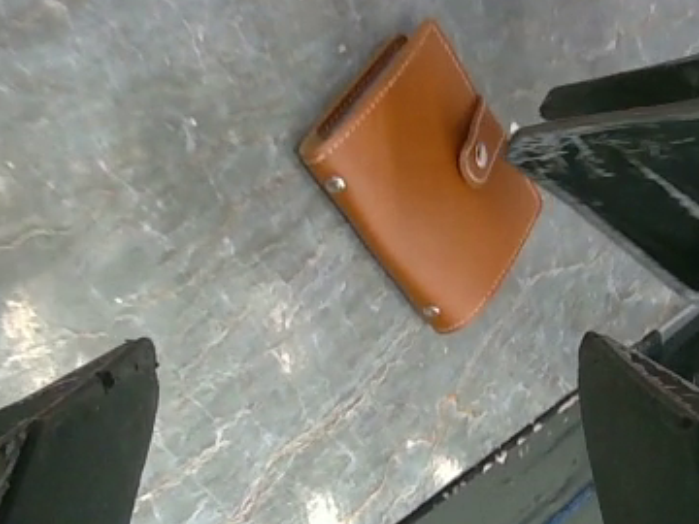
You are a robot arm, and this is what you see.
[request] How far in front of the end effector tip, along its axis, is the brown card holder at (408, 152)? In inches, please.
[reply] About 5.2 in along the axis.
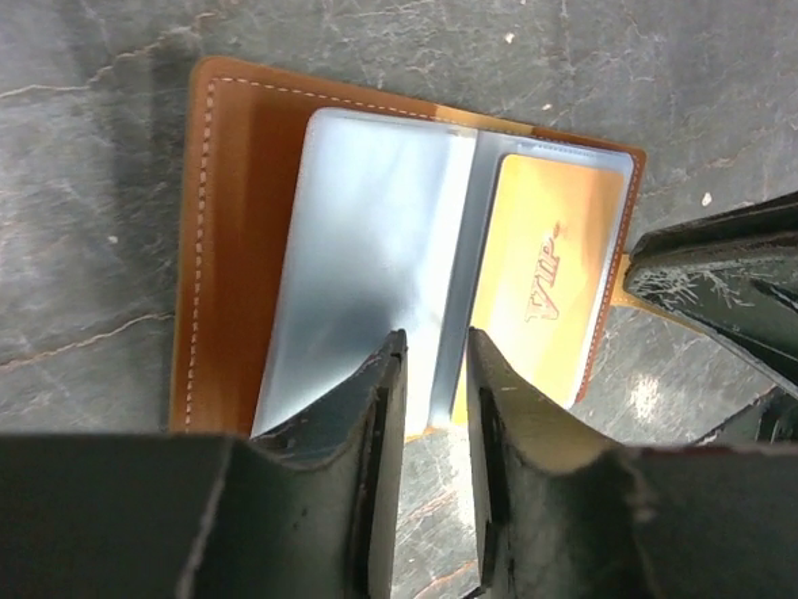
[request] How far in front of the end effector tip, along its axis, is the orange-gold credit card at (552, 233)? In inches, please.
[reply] About 1.4 in along the axis.
